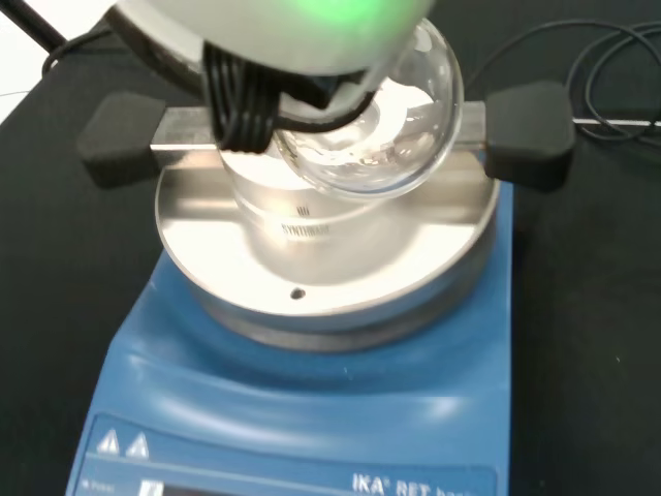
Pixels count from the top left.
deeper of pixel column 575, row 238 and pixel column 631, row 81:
pixel column 631, row 81
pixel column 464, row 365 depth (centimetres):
24
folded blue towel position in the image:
folded blue towel not found
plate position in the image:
column 319, row 259
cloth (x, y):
not found
